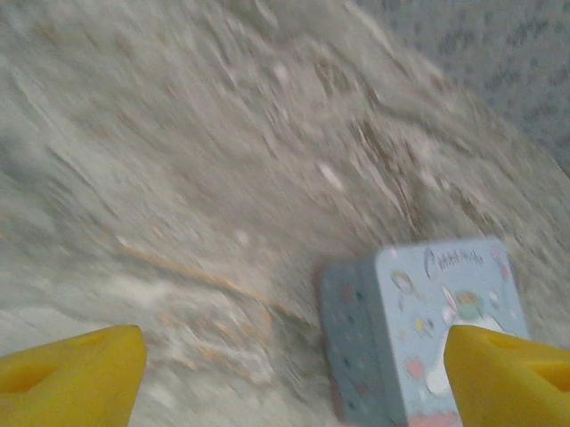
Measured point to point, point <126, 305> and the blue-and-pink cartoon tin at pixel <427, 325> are 0.198 m apart.
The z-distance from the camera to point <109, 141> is 0.234 m.
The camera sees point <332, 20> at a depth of 0.404 m.
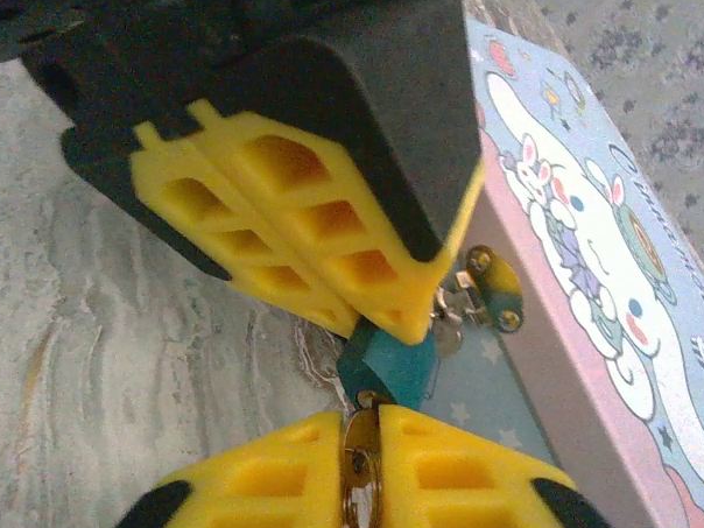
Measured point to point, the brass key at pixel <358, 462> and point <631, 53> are 0.533 m apart.
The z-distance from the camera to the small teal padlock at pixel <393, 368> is 0.092 m.
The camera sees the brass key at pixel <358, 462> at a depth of 0.080 m.
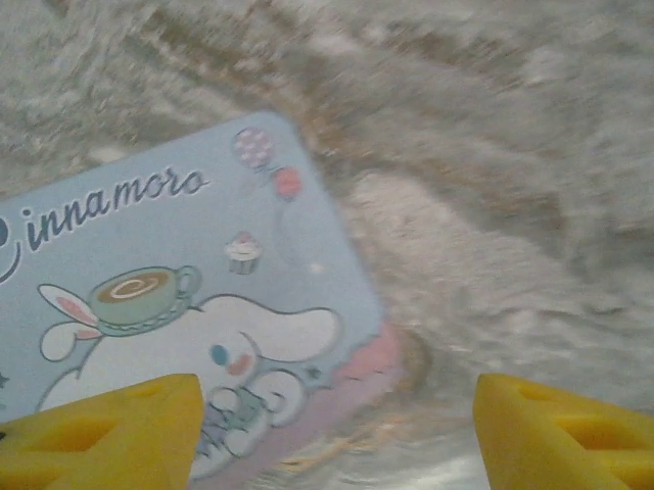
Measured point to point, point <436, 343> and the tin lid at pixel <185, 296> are 0.167 m apart.
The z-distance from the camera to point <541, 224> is 0.292 m.
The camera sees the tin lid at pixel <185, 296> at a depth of 0.149 m.
